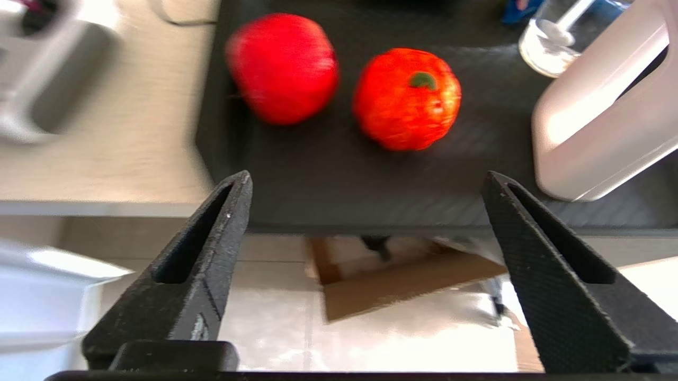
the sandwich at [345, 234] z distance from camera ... sandwich not visible
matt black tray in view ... yes
